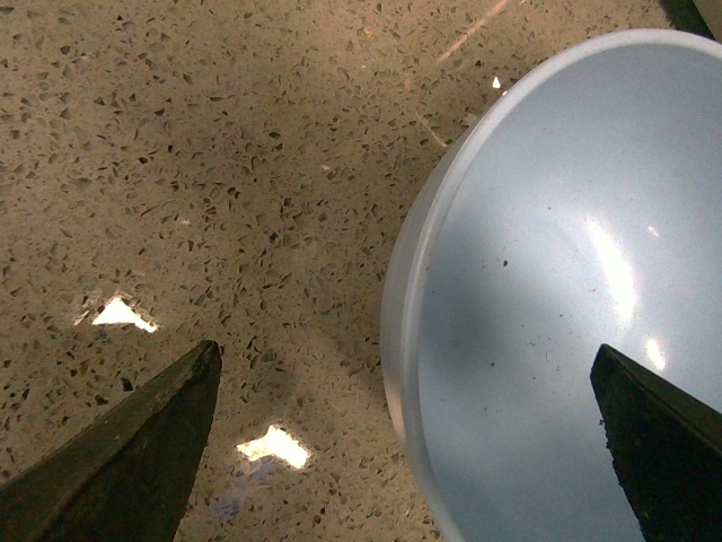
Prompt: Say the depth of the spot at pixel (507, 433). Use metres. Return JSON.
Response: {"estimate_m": 0.141}

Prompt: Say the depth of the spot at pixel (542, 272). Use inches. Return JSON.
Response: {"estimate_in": 5.7}

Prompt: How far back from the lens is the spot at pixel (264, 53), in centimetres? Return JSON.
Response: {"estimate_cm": 12.0}

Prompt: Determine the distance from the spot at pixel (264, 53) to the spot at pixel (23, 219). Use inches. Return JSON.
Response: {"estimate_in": 2.8}

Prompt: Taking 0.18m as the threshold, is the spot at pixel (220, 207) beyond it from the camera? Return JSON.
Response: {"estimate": false}

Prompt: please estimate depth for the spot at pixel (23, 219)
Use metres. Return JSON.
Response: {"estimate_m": 0.102}

